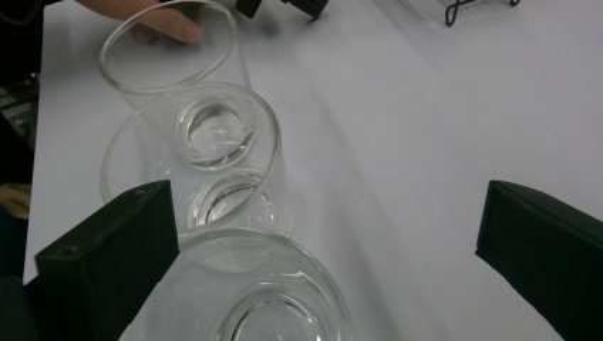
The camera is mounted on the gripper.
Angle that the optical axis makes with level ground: 60°
